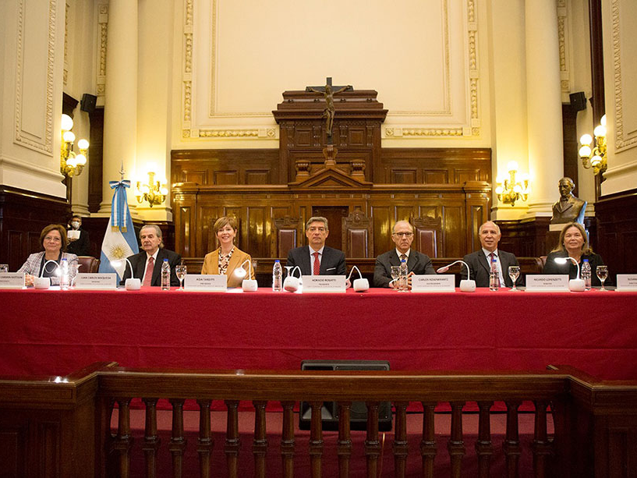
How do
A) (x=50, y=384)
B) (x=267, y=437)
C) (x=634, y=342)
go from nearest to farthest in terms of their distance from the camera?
1. (x=50, y=384)
2. (x=267, y=437)
3. (x=634, y=342)

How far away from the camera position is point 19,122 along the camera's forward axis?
16.1 ft

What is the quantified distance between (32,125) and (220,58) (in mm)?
6295

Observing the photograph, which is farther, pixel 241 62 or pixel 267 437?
pixel 241 62

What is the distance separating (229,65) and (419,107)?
4.27 m

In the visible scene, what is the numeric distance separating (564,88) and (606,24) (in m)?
5.81

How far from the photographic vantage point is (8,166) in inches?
186

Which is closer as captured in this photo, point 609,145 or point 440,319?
point 440,319

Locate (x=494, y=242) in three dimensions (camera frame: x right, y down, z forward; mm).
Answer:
(1476, 33, 4017)

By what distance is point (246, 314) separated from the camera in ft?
8.37

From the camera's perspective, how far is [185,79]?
10607 millimetres

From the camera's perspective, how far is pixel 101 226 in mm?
9137

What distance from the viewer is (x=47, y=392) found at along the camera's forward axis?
4.51 feet

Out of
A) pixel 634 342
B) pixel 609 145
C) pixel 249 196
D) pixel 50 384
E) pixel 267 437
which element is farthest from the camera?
pixel 249 196

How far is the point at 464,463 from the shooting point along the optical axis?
1.98 m

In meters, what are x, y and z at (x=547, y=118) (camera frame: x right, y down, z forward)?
(4.42, -2.31, 9.24)

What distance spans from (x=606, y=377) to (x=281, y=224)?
20.9ft

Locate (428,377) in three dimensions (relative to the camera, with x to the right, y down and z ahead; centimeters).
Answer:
(33, 41, 142)

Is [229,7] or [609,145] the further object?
[229,7]

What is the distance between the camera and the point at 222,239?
387 centimetres

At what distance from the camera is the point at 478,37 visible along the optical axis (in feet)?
34.3

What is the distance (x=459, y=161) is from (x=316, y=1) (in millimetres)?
4711

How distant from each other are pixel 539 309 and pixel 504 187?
7.79m
